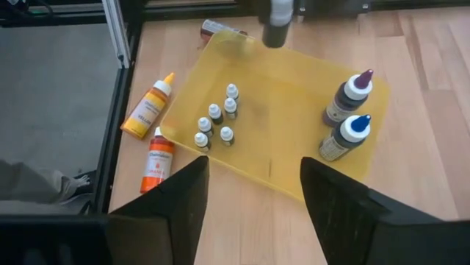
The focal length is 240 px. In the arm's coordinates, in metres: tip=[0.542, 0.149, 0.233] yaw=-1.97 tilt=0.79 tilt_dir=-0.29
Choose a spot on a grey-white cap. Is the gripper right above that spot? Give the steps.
Grey-white cap: pixel (225, 131)
Where the gripper would land: (259, 215)
Offset right in the picture ~ -0.042 m
Offset up in the picture ~ 0.103 m
Picture right, in the arm's axes = (cos(yaw), sin(yaw)) = (cos(-1.97), sin(-1.97)) = (-0.389, -0.921)
Picture up, in the arm's axes = (-sin(yaw), cos(yaw)) = (0.921, -0.389)
Move = offset right * picture right + offset up * picture up = -0.042 * (-0.389, -0.921) + 0.103 * (0.921, -0.389) = (0.111, -0.001) m
Goal = tip + move = (0.542, 0.149) + (0.111, -0.001) = (0.653, 0.148) m
Length of the move = sqrt(0.111**2 + (-0.001)**2) = 0.111 m
Lined up (within 0.02 m)? 0.111 >= 0.02, so no
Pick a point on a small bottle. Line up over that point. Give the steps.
Small bottle: pixel (351, 131)
Where the gripper would land: (259, 215)
Offset right in the picture ~ 0.101 m
Offset up in the picture ~ 0.076 m
Picture right, in the arm's axes = (cos(yaw), sin(yaw)) = (cos(-1.97), sin(-1.97)) = (-0.389, -0.921)
Picture up, in the arm's axes = (-sin(yaw), cos(yaw)) = (0.921, -0.389)
Move = offset right * picture right + offset up * picture up = 0.101 * (-0.389, -0.921) + 0.076 * (0.921, -0.389) = (0.031, -0.123) m
Goal = tip + move = (0.542, 0.149) + (0.031, -0.123) = (0.573, 0.026) m
Length of the move = sqrt(0.031**2 + (-0.123)**2) = 0.127 m
Lined up before moving (within 0.02 m)? 0.127 >= 0.02, so no
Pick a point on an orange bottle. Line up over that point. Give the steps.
Orange bottle: pixel (162, 146)
Where the gripper would land: (259, 215)
Offset right in the picture ~ -0.132 m
Offset up in the picture ~ 0.087 m
Picture right, in the arm's axes = (cos(yaw), sin(yaw)) = (cos(-1.97), sin(-1.97)) = (-0.389, -0.921)
Picture up, in the arm's axes = (-sin(yaw), cos(yaw)) = (0.921, -0.389)
Move = offset right * picture right + offset up * picture up = -0.132 * (-0.389, -0.921) + 0.087 * (0.921, -0.389) = (0.131, 0.088) m
Goal = tip + move = (0.542, 0.149) + (0.131, 0.088) = (0.673, 0.237) m
Length of the move = sqrt(0.131**2 + 0.088**2) = 0.158 m
Lined up before moving (within 0.02 m)? 0.158 >= 0.02, so no
